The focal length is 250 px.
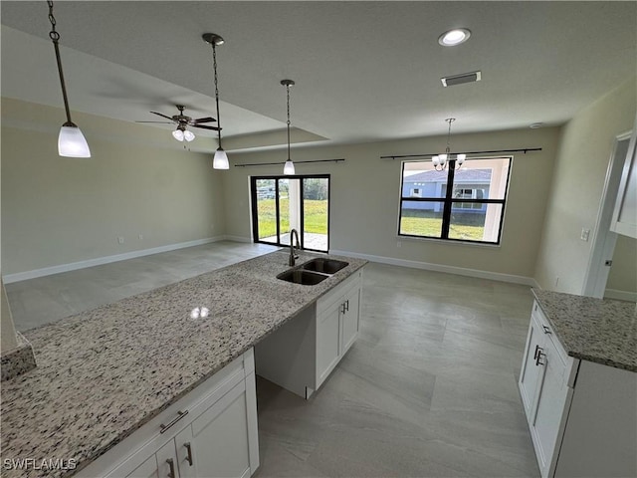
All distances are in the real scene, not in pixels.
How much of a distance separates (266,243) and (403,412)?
5858mm

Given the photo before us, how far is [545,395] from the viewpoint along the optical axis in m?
1.42

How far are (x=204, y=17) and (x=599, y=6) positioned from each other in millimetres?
2222

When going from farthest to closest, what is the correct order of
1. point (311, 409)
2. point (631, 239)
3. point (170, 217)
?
1. point (170, 217)
2. point (631, 239)
3. point (311, 409)

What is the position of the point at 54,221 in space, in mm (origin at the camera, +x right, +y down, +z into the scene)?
(-4808, -317, 4500)

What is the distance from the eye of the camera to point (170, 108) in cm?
380

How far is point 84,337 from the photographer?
1187mm

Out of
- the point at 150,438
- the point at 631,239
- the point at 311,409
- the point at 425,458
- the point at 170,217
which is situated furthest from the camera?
the point at 170,217

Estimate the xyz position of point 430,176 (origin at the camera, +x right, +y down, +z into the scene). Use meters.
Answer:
(2.18, -1.21, 4.80)

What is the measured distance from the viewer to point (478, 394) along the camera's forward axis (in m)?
1.99

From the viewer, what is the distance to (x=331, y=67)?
2.03m

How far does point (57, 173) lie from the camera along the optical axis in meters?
4.46

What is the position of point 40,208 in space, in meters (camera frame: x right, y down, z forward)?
(-4.87, -0.53, 4.33)

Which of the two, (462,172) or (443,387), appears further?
(462,172)

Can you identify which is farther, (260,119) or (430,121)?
(260,119)

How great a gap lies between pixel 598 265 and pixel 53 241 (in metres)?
7.94

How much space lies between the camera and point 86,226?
193 inches

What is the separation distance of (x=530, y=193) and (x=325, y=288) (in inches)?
167

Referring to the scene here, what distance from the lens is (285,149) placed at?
6141mm

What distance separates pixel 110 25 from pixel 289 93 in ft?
4.73

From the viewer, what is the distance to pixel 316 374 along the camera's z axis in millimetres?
1859

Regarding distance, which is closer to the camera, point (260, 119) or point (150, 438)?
point (150, 438)

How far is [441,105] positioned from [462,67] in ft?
3.03
